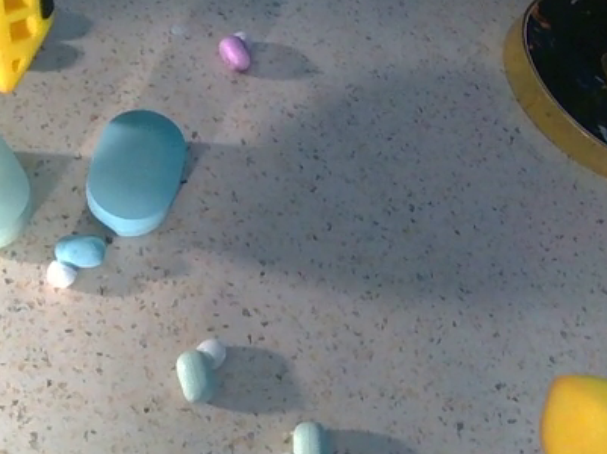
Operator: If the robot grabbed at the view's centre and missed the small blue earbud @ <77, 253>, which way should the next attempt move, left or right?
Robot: Left
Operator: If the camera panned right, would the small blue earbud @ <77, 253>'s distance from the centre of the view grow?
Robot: Yes
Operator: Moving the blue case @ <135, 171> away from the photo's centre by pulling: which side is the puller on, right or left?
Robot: Left
